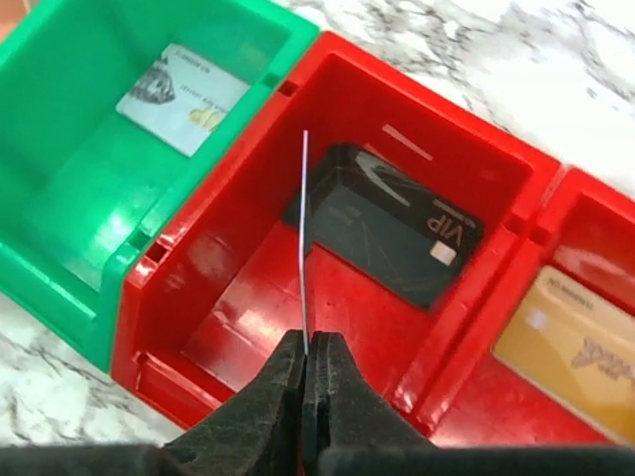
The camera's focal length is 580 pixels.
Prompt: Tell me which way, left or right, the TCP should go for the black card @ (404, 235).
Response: right

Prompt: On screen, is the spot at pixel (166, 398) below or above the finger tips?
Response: below

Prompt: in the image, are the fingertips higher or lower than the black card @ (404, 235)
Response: lower

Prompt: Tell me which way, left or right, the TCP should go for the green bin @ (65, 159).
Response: left

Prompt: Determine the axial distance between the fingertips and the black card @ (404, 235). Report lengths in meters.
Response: 0.124 meters

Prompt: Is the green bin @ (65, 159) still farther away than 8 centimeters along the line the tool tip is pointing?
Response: yes

